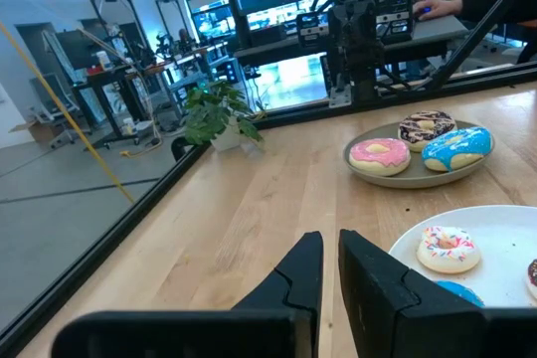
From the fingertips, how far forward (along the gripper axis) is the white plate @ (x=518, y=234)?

~16.8 cm.

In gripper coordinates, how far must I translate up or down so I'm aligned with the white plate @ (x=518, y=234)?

9.2 cm down.

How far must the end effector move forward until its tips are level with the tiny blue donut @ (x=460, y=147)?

~29.1 cm.

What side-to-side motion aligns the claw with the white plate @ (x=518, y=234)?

19.7 cm to the right.

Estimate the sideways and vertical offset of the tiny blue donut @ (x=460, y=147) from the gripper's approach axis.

19.2 cm to the right; 3.9 cm down.

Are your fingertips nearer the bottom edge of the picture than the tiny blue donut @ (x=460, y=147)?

Yes.

